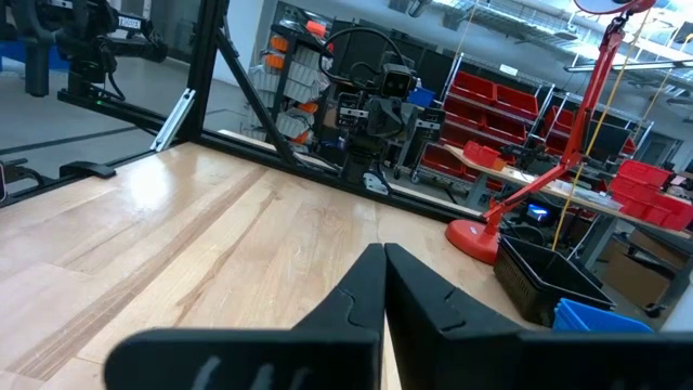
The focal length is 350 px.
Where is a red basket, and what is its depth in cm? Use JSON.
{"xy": [515, 102], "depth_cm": 361.9}
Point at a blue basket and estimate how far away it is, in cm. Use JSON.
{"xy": [578, 317], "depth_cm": 37.2}
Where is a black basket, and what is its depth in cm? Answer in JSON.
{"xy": [525, 277], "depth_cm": 48.8}
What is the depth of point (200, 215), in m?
0.471
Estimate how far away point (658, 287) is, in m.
2.920
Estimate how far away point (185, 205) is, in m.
0.483
